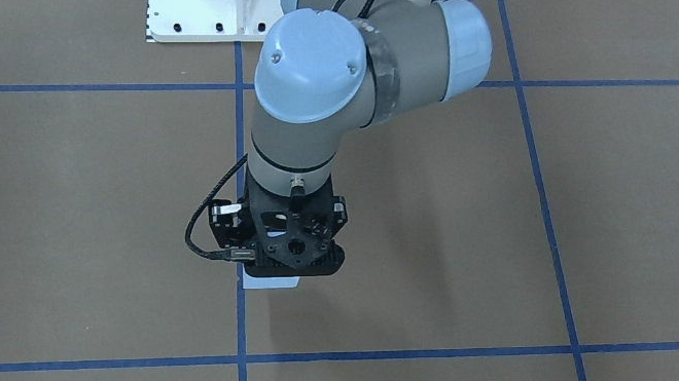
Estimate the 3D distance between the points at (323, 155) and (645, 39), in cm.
75.8
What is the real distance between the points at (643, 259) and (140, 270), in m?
0.642
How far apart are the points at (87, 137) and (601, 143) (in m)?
0.702
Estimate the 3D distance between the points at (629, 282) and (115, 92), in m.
0.723
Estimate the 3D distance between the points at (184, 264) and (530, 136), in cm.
50.9
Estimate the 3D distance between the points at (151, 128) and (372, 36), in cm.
49.9
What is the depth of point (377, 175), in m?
0.947
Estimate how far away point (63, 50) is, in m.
1.010
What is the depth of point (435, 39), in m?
0.538
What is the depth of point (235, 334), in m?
0.845
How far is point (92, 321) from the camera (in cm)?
84.4
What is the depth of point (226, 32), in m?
1.021
